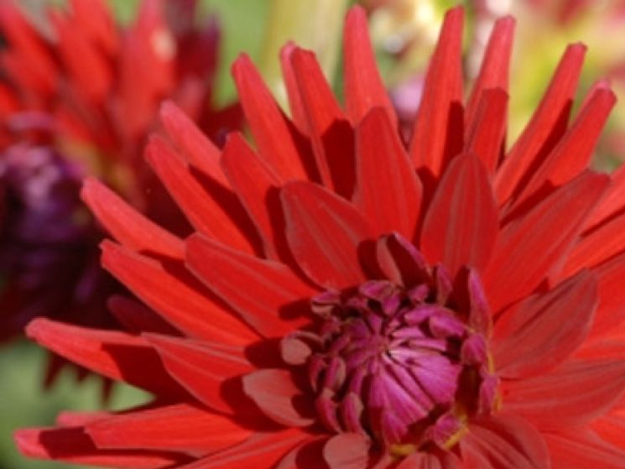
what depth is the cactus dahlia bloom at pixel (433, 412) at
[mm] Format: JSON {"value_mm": 318}
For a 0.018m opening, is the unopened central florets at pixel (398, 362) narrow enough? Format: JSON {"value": false}
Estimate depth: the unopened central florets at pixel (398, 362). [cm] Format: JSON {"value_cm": 31.4}
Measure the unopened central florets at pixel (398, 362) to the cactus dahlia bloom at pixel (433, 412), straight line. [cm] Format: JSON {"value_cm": 0.9}
